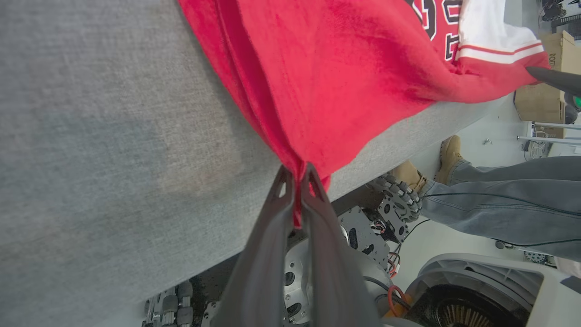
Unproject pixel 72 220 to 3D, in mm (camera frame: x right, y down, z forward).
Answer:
(-92, 27, 89)

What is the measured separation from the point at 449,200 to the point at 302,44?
31.89 inches

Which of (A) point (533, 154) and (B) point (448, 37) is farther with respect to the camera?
(A) point (533, 154)

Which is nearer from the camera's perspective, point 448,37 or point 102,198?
point 102,198

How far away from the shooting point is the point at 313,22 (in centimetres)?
12.4

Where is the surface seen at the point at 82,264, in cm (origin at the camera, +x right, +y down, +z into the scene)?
(-9.4, 4.9, 9.5)

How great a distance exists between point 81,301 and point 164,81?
0.112 meters

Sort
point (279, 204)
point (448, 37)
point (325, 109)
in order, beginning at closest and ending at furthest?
point (279, 204) → point (325, 109) → point (448, 37)

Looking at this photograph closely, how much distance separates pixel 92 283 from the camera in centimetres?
10.0

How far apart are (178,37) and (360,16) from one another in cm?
10.6

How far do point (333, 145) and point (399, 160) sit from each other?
122 mm

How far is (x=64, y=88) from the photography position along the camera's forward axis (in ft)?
0.255

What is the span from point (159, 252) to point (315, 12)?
0.157m

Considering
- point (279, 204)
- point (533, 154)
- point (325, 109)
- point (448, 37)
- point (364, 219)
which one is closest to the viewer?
point (279, 204)

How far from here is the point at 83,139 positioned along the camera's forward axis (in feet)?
0.277

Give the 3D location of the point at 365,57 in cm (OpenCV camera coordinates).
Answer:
(5.2, -6.9, 15.2)

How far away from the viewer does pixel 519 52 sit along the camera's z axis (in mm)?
255

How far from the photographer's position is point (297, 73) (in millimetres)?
123

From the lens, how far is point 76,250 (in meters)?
0.092

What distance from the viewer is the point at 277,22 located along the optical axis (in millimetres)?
112

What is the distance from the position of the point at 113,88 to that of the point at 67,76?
0.014 metres

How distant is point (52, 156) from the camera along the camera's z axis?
8.0cm

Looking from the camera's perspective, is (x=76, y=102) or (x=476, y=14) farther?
(x=476, y=14)
